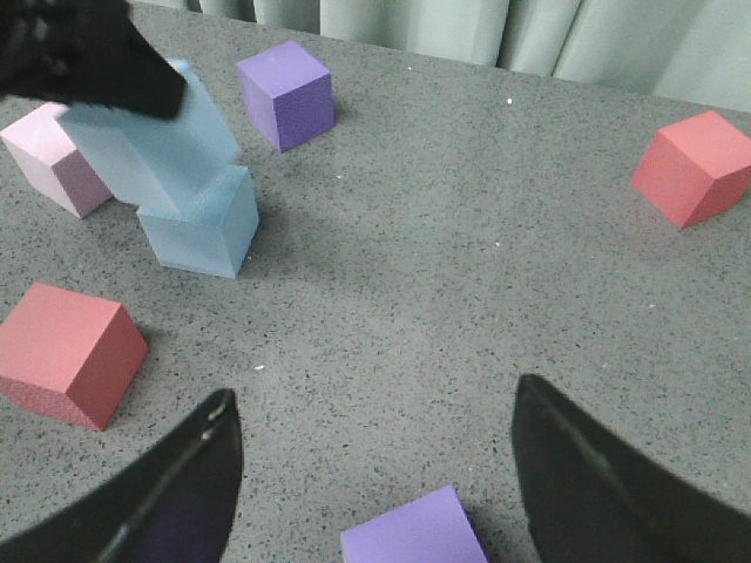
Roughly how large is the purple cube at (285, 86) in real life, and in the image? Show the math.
True size: about 8.2 cm
Edge pixels: (270, 50), (308, 139)
Size in pixels = sqrt((308 - 270)^2 + (139 - 50)^2) = 97 px
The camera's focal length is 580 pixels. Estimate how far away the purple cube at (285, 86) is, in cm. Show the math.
Distance from the camera = focal length * true size / size in pixels = 580 * 8.2 / 97 = 49.0 cm
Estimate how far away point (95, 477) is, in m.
0.351
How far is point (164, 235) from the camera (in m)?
0.410
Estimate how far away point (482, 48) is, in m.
0.602
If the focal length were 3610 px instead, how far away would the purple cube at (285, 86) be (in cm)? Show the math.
Distance from the camera = focal length * true size / size in pixels = 3610 * 8.2 / 97 = 305.2 cm
